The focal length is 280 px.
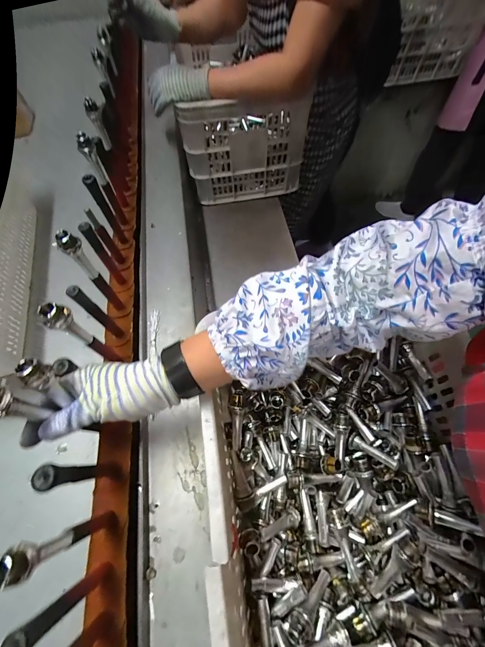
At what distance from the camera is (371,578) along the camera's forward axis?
359 mm

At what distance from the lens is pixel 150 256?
1.940 ft

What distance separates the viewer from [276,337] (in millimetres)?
251

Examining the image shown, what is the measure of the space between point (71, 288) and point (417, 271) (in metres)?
0.38

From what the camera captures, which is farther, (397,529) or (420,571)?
(397,529)

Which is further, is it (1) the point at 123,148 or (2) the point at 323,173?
(2) the point at 323,173

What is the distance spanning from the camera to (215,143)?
0.80m

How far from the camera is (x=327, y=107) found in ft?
2.77

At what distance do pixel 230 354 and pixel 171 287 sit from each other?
1.067 ft

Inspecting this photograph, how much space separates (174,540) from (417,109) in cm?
211.3

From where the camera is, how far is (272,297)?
26.5 centimetres

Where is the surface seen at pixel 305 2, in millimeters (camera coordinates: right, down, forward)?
(163, -834, 714)

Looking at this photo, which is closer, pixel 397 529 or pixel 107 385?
pixel 107 385

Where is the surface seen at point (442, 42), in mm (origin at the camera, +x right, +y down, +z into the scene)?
(925, -1302, 1275)

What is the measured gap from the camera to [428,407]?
40.9cm

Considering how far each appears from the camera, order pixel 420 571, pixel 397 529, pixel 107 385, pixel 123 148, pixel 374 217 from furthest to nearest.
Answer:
pixel 374 217
pixel 123 148
pixel 397 529
pixel 420 571
pixel 107 385

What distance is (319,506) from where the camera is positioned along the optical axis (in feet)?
1.34

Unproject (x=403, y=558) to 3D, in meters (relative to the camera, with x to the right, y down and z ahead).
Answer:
(0.195, 0.284, 0.333)

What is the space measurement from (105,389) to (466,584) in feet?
1.51

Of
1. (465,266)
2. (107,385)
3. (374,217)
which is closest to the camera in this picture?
(465,266)

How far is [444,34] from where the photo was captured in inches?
48.82

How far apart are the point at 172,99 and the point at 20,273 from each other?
558 millimetres

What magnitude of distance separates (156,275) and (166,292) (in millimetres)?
52
